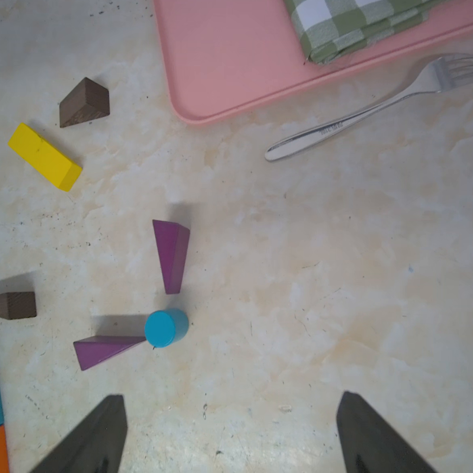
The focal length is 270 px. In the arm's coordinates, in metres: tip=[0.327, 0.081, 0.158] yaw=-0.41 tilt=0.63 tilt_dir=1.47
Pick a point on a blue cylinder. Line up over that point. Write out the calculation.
Blue cylinder: at (166, 328)
Going straight down, the gripper lands at: (272, 332)
Gap right in the image ≈ -0.085 m
Gap up in the image ≈ 0.003 m
Image right, in the arm's axes = (cos(yaw), sin(yaw)) = (cos(-0.41), sin(-0.41)) = (0.917, -0.399)
Image up, in the arm's axes = (-sin(yaw), cos(yaw)) = (0.399, 0.917)
Move = gap right * image right + gap up * image up = -0.085 * (0.917, -0.399) + 0.003 * (0.399, 0.917) = (-0.077, 0.037) m
Target = tip + move = (0.327, 0.081) + (-0.077, 0.037) = (0.250, 0.118) m
Distance to move = sqrt((-0.077)^2 + 0.037^2) = 0.085 m
Already lined up (within 0.02 m)? 0.085 >= 0.02, so no
